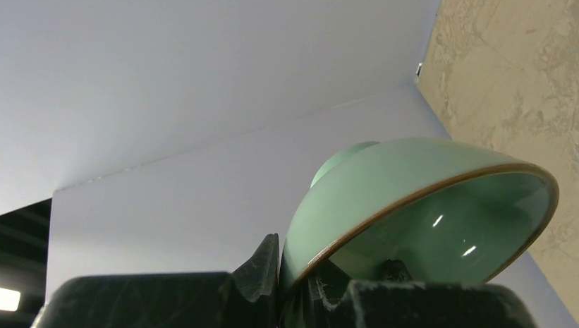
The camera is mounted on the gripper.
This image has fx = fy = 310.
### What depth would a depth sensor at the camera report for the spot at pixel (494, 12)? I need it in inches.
16.9

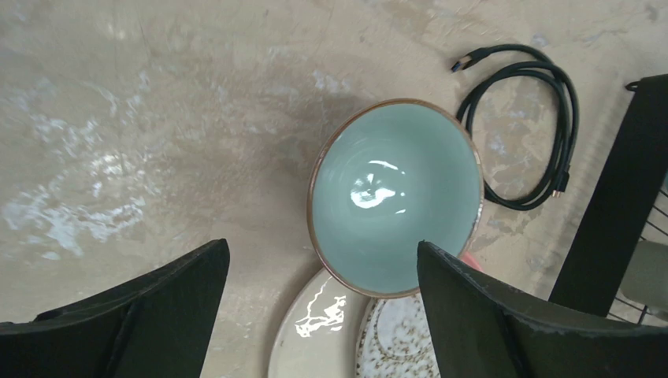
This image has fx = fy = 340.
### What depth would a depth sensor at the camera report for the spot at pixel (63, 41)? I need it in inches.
7.3

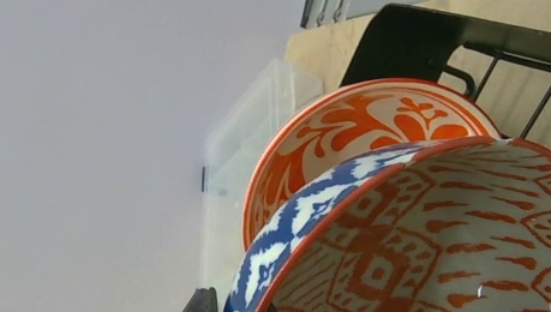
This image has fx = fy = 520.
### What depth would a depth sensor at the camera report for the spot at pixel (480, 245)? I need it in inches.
6.3

